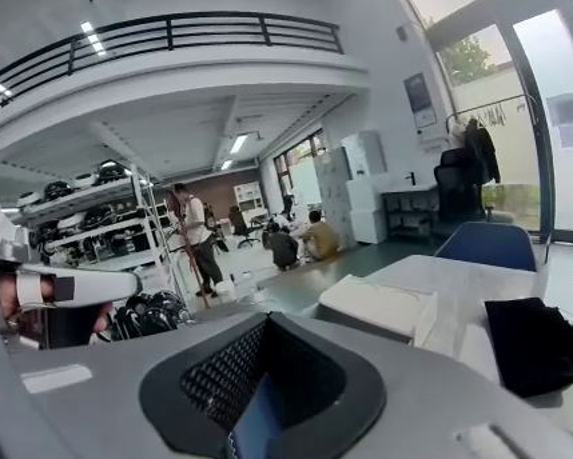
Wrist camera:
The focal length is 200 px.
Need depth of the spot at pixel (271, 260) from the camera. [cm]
roughly 400.2 cm
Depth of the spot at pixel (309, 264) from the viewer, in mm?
roughly 3134 mm
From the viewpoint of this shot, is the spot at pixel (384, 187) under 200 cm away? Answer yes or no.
no
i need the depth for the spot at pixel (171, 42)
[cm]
roughly 156.4 cm
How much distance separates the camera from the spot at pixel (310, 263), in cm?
roughly 322.8 cm
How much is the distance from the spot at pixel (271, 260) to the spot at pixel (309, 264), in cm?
roughly 108.6 cm
